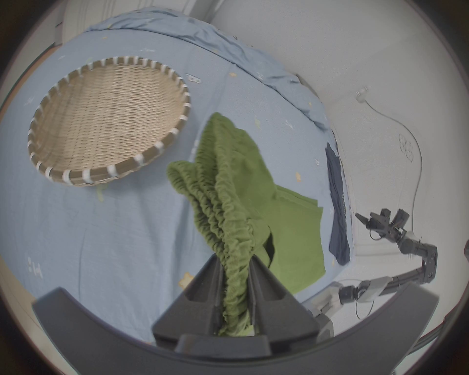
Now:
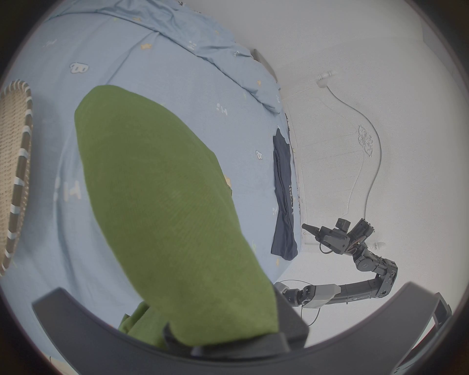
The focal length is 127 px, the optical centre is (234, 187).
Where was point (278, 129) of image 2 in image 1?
[328, 143]
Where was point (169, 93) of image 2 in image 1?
[257, 110]
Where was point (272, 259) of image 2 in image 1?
[330, 258]
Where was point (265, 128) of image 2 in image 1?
[318, 141]
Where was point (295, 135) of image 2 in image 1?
[343, 148]
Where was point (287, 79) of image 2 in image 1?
[329, 98]
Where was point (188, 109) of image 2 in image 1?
[270, 122]
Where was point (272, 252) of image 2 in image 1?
[329, 250]
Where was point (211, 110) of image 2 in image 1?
[283, 125]
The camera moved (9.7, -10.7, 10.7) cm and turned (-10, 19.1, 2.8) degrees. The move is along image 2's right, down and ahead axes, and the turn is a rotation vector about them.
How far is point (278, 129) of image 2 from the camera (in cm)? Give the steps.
Same point in image 1: (328, 143)
Lens distortion: too large to triangulate
Depth by eye ≈ 74.6 cm
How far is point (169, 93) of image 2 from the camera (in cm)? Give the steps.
Same point in image 1: (257, 110)
Lens distortion: too large to triangulate
Depth by eye ≈ 23.7 cm
